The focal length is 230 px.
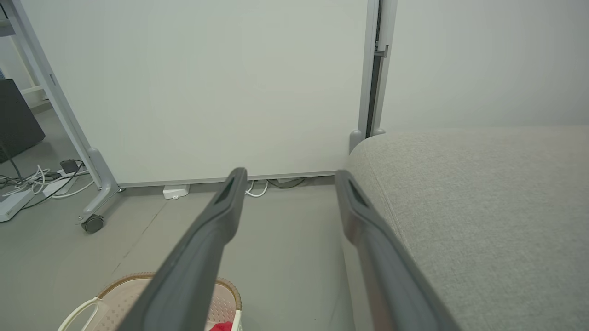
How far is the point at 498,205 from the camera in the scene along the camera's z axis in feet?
0.832

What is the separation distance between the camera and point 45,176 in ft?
3.590

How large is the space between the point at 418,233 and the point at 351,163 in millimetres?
239

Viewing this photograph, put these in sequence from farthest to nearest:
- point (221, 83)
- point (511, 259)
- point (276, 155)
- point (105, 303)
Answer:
1. point (276, 155)
2. point (221, 83)
3. point (105, 303)
4. point (511, 259)

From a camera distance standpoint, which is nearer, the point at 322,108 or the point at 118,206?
the point at 322,108

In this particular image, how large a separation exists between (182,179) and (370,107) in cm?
74.7

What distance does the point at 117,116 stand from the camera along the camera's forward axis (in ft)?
2.428

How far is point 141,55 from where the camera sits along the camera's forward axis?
0.643m

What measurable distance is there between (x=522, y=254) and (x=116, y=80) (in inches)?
38.09

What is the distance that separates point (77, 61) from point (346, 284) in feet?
3.292

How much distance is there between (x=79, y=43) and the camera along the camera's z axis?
0.623 meters

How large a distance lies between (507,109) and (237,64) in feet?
2.952

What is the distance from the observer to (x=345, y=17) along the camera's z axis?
1.948 ft

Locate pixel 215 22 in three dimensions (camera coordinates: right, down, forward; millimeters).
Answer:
(-209, -387, 602)

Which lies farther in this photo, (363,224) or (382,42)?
(382,42)

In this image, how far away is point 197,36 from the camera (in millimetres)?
618

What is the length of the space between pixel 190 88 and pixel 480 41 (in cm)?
87.2

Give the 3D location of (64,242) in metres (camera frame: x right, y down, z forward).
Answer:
(-0.789, 0.271, 0.738)

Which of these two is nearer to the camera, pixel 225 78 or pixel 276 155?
pixel 225 78

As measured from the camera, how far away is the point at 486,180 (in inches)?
11.49

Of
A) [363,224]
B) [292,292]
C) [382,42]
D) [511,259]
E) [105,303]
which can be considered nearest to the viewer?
[363,224]

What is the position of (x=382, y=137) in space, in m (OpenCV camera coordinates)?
(0.195, -0.058, 0.479)

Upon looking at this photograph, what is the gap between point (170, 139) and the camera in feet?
2.576
